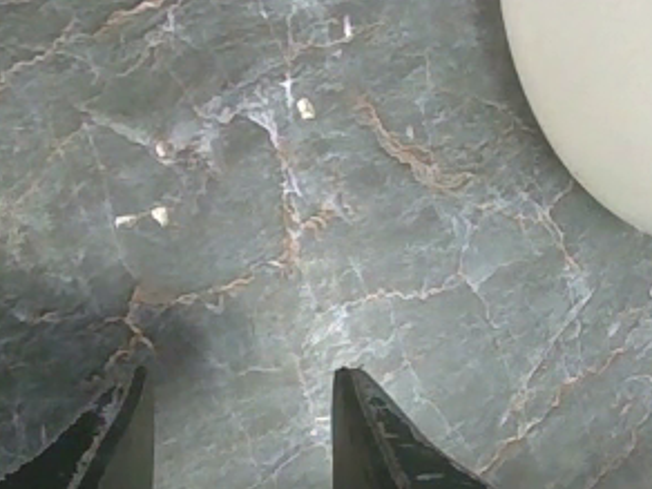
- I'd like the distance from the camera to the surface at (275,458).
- 6.6 inches, roughly.
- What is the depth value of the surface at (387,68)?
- 6.8 inches or so.
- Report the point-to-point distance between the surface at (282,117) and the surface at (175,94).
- Estimated: 0.8 inches.
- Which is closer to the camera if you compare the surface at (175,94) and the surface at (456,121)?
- The surface at (175,94) is nearer.
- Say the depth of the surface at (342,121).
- Estimated at 6.6 inches.
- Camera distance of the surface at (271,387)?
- It's roughly 6.5 inches from the lens.
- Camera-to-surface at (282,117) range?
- The surface at (282,117) sits about 6.3 inches away.
